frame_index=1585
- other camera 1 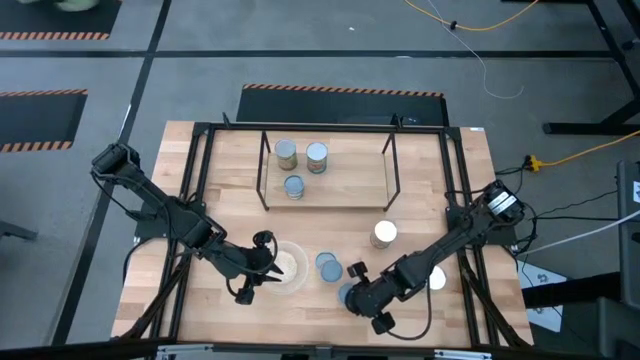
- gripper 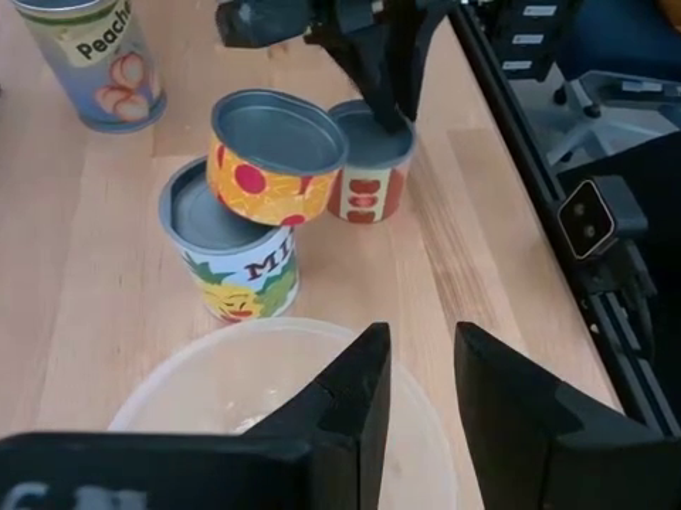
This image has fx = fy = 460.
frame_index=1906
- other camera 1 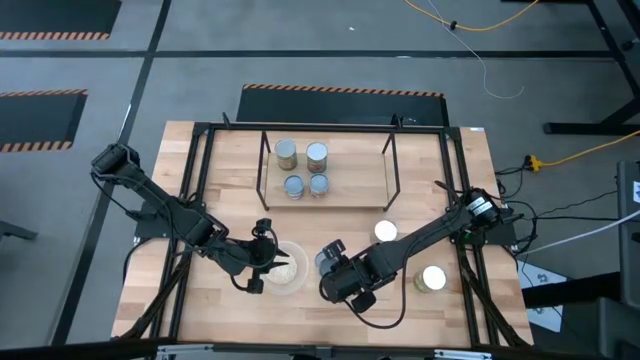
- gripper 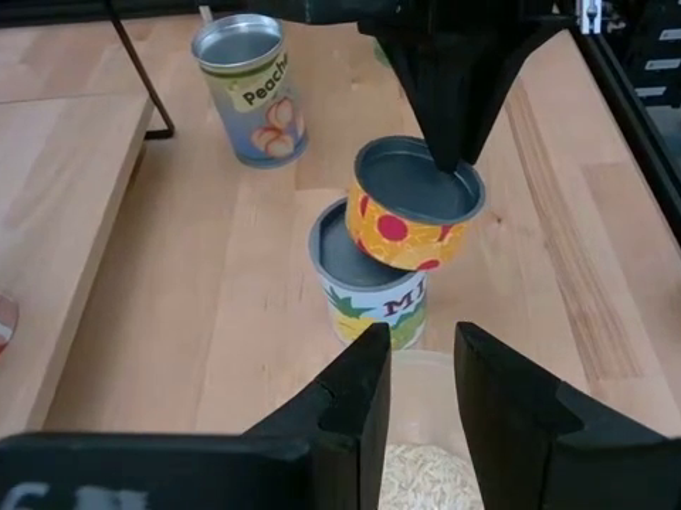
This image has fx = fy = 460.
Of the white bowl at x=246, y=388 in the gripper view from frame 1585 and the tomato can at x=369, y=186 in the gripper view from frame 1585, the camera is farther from the tomato can.
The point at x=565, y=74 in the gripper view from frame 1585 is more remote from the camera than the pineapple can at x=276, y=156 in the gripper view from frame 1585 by 79.9cm.
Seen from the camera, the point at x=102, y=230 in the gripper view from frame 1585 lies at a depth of 32.0cm.
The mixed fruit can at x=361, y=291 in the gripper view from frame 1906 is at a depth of 22.3cm.
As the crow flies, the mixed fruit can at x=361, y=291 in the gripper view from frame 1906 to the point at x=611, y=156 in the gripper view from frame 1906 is 27.6cm.
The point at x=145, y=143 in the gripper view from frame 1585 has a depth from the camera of 36.2cm.
